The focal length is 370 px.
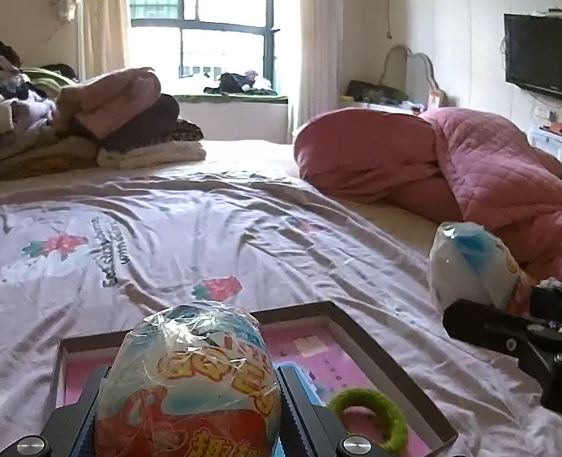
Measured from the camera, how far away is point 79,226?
61.0 centimetres

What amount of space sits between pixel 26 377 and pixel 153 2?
3.632 meters

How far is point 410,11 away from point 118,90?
2.799m

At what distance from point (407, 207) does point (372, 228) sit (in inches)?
10.15

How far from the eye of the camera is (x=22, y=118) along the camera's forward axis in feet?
3.242

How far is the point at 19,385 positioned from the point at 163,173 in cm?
81.1

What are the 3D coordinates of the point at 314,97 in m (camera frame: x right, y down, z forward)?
(0.323, -1.112, 3.010)

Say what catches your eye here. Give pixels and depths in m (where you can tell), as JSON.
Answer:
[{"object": "pink quilt", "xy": [490, 167], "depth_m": 0.751}, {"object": "plastic-wrapped surprise egg", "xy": [189, 431], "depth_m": 0.072}, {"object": "shallow dark-rimmed tray", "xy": [376, 340]}]

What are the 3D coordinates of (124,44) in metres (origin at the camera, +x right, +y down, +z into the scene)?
(-1.010, -1.342, 2.213)

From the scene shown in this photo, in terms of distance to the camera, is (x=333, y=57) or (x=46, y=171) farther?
(x=333, y=57)

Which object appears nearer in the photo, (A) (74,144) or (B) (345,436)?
(B) (345,436)

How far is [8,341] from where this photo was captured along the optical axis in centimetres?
30.9

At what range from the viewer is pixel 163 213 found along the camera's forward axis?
0.701 metres

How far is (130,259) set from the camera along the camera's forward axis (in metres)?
0.522

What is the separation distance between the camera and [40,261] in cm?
47.9

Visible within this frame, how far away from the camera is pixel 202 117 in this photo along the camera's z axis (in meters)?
2.857

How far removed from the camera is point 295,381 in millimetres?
102

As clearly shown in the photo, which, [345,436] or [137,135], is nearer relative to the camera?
[345,436]
